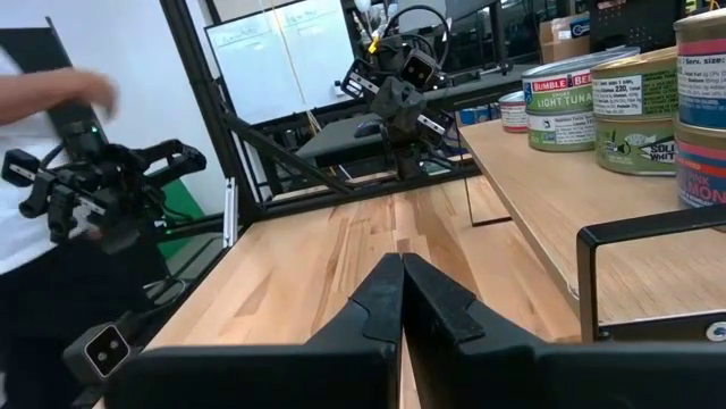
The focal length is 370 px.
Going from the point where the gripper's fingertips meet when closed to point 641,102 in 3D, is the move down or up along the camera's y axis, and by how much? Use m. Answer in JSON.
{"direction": "up", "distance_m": 0.076}

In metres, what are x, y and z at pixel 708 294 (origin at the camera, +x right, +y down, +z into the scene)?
(0.118, 0.031, 0.127)

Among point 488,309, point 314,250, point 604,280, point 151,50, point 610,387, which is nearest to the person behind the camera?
point 610,387

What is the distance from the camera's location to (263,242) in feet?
2.254

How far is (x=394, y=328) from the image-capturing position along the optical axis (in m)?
0.064

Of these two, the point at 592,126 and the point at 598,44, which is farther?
the point at 598,44

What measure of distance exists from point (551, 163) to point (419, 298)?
0.257 m

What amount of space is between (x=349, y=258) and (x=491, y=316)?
0.483 meters

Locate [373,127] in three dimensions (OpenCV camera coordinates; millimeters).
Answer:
(14, -241, 1140)

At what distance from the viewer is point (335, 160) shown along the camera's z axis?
3.545 ft

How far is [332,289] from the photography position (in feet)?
1.555

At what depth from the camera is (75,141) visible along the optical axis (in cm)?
51.8

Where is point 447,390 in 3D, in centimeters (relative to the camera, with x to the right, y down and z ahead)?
(1.4, 3.2, 6.4)

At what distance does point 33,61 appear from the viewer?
184.5 cm

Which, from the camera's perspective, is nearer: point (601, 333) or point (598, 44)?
point (601, 333)

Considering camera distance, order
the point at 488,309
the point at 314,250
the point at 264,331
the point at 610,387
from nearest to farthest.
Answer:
1. the point at 610,387
2. the point at 488,309
3. the point at 264,331
4. the point at 314,250

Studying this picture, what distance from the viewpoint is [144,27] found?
2.425 metres

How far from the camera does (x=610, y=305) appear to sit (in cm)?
13.3

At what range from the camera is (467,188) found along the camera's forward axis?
0.698 meters

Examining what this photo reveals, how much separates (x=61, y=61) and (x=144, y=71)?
19.43 inches

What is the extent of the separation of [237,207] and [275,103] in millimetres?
2616

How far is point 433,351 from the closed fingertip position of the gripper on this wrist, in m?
0.039

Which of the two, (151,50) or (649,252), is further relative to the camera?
(151,50)

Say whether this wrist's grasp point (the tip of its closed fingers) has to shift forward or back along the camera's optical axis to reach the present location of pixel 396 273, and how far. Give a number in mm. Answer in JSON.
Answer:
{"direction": "back", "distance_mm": 20}

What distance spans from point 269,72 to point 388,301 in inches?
131.16

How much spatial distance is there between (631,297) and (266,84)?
3316 millimetres

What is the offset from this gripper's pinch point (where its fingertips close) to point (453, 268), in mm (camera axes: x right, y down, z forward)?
(93, 59, 345)
